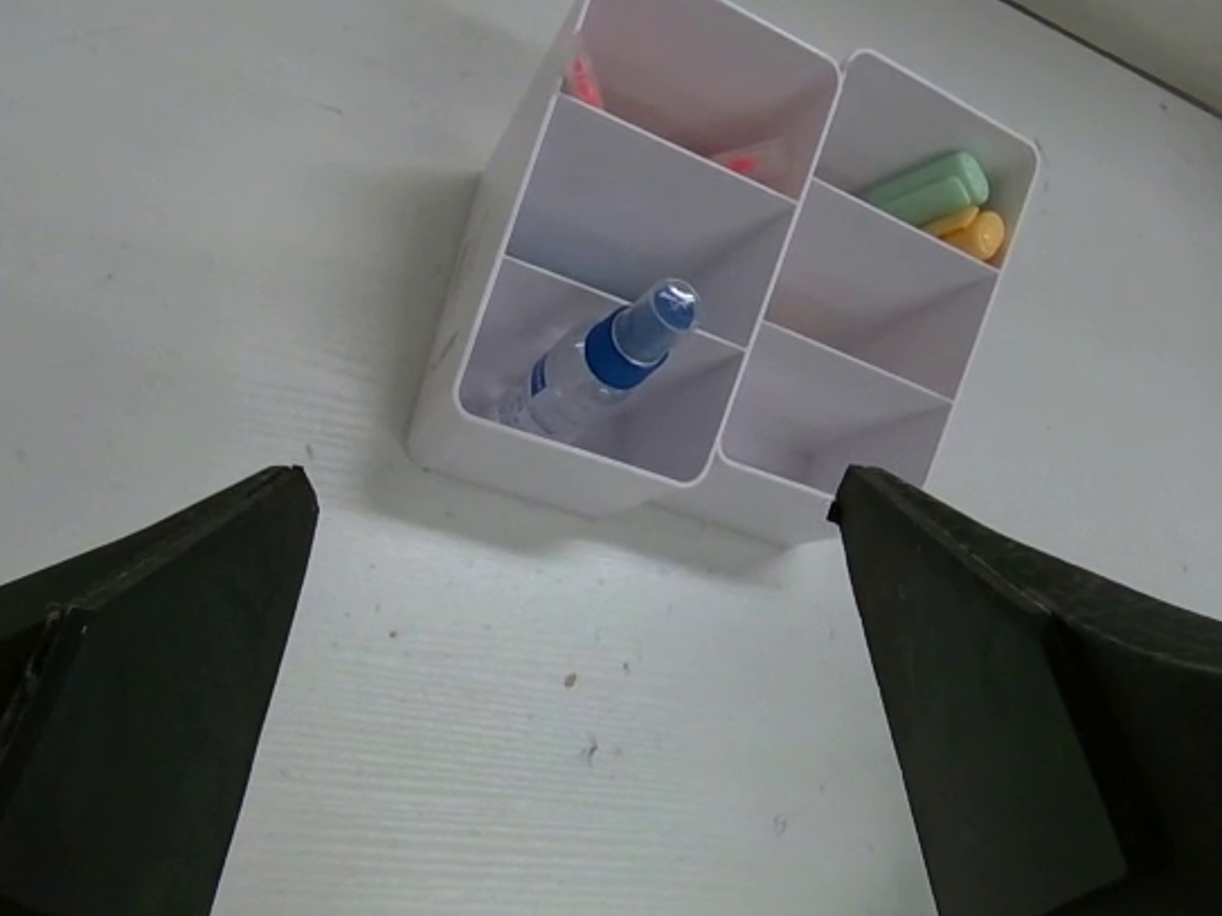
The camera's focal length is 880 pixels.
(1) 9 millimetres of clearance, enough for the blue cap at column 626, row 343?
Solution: no
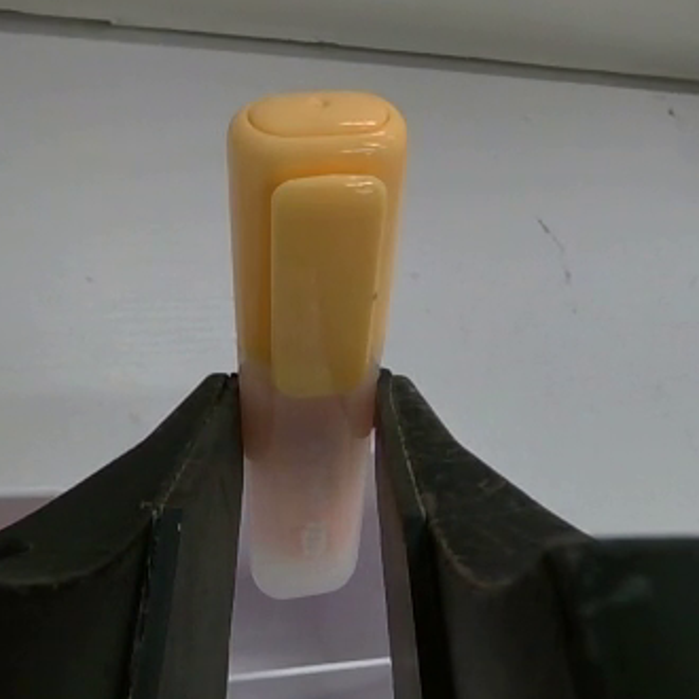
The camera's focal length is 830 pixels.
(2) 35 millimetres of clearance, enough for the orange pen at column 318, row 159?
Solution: yes
